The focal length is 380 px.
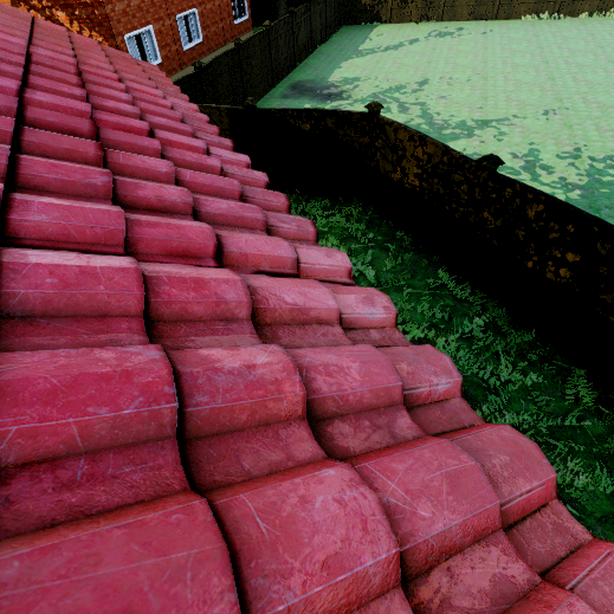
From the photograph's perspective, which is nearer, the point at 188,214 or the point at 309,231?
the point at 188,214

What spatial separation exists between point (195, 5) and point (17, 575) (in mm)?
24417

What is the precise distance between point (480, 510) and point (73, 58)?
583 cm

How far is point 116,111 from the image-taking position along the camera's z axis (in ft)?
11.5

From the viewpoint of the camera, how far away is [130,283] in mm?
1440

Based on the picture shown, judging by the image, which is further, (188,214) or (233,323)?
(188,214)

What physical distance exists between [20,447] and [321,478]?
2.59 feet

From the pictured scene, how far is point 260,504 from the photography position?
98 centimetres

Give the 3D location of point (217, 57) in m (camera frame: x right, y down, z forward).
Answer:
(-3.24, -8.84, 13.22)

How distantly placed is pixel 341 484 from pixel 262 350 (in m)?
0.57

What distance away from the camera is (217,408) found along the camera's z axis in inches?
46.8

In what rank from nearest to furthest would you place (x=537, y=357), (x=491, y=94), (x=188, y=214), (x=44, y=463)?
(x=44, y=463) → (x=188, y=214) → (x=537, y=357) → (x=491, y=94)

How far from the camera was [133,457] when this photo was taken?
99cm

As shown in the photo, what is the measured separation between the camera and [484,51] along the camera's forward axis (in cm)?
2008

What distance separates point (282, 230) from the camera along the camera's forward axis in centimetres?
284

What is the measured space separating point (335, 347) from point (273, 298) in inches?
15.4

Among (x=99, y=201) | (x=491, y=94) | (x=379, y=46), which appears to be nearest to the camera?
(x=99, y=201)

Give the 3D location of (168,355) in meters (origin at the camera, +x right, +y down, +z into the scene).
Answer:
(-0.48, 0.17, 1.27)

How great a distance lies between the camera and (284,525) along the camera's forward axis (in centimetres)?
94

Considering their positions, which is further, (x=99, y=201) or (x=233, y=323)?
(x=99, y=201)

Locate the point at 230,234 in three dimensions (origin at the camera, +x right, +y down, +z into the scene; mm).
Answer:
(-471, -433, 2247)

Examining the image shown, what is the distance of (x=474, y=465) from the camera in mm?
1448

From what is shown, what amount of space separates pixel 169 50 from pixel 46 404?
21.5m
